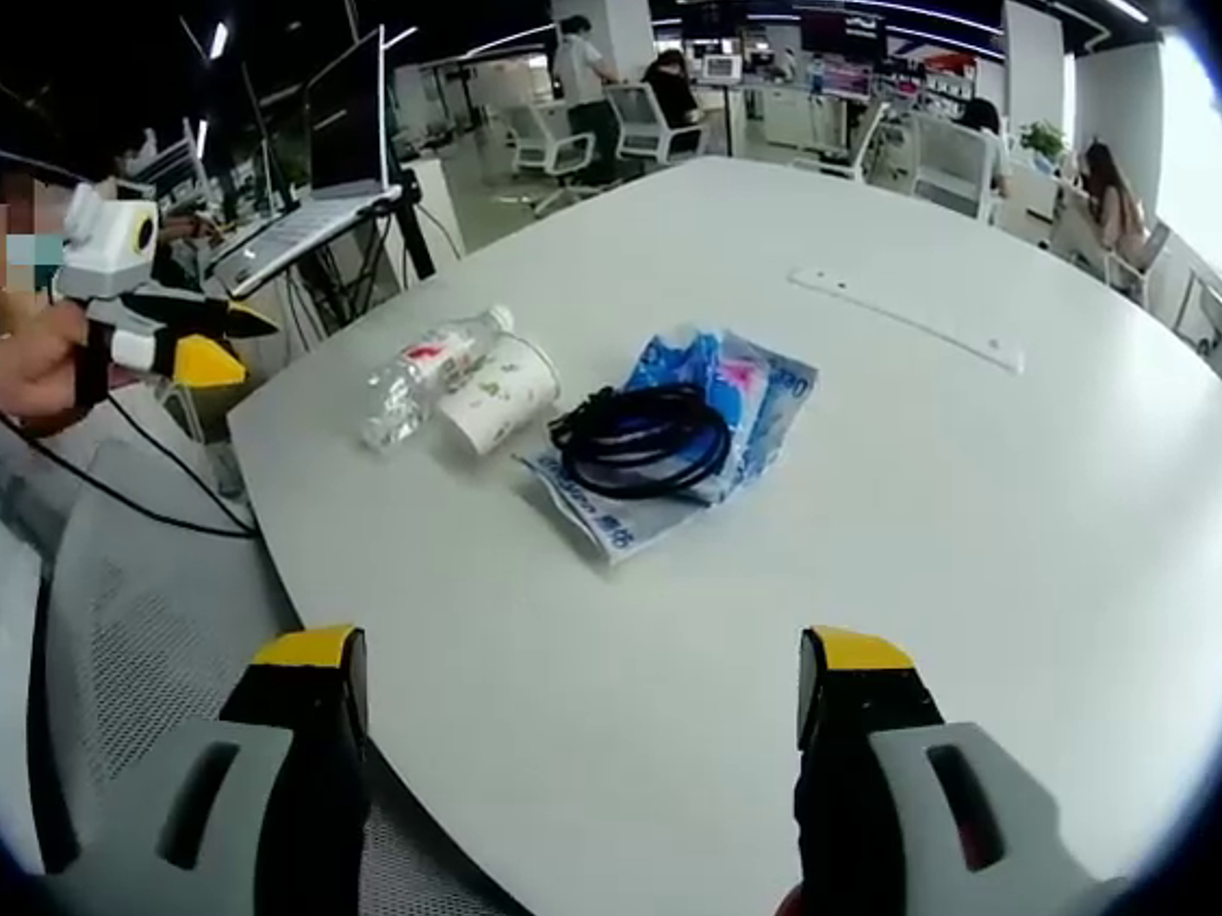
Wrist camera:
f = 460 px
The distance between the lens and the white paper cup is 32.2 centimetres.
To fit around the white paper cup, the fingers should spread 5.2 centimetres.
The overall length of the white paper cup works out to 8.2 centimetres.
